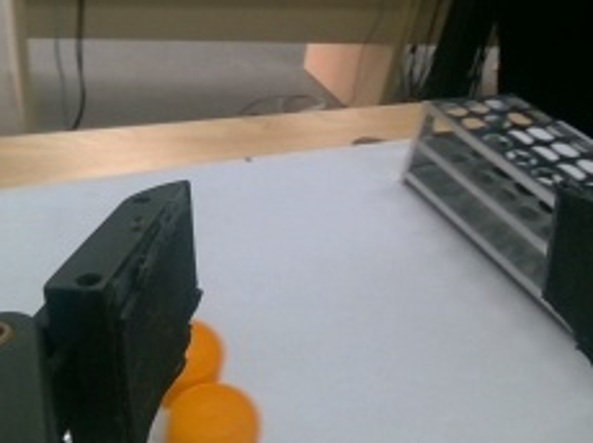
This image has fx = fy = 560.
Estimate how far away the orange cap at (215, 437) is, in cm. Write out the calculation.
True size ≈ 1.9 cm
Endpoints: (166, 437), (256, 437)
Size in the image = 256 - 166 = 90 px
Distance from the camera = focal length * true size / size in the image = 560 * 1.9 / 90 = 11.8 cm
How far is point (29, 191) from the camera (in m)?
0.36
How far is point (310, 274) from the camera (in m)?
0.35
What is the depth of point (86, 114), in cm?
176.2
